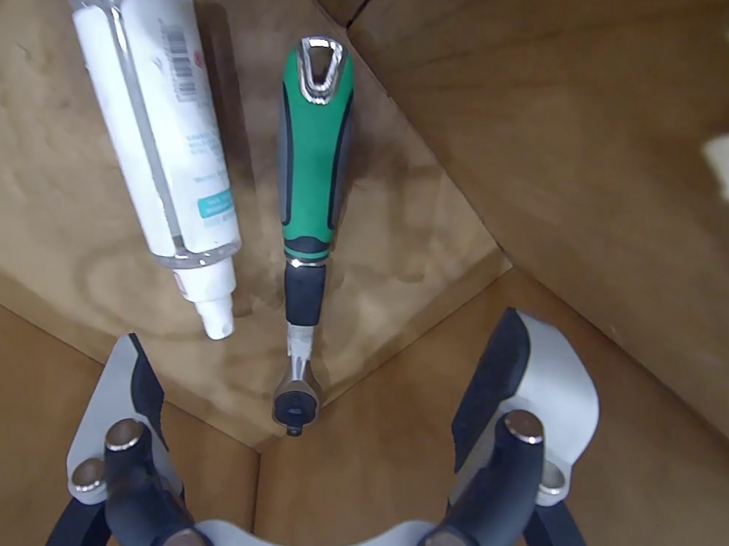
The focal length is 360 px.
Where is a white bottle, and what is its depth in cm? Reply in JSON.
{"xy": [139, 41], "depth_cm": 11.0}
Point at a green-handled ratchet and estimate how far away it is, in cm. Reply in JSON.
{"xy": [318, 73], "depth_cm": 13.1}
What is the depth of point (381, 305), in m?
0.215
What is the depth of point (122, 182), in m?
0.167
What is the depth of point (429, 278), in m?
0.210
